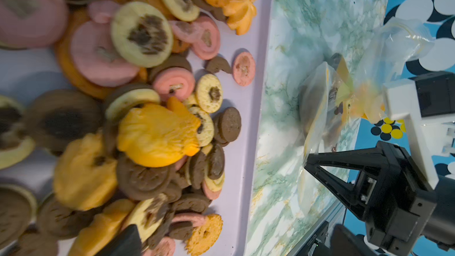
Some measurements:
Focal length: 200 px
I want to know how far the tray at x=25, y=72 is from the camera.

95 mm

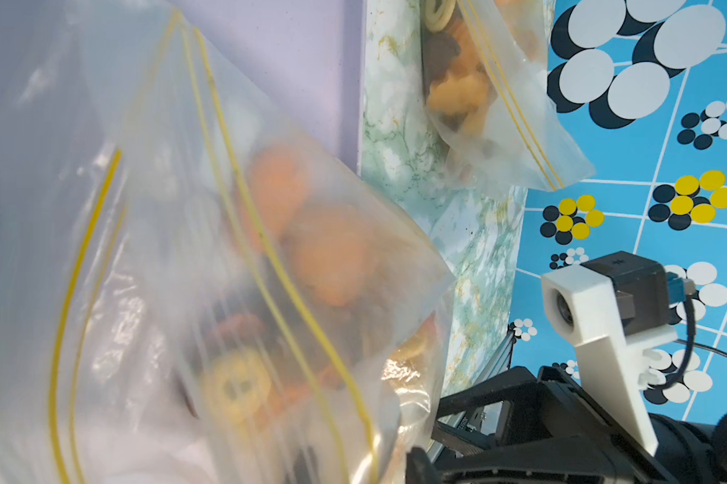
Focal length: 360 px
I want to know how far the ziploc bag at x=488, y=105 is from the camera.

241 mm

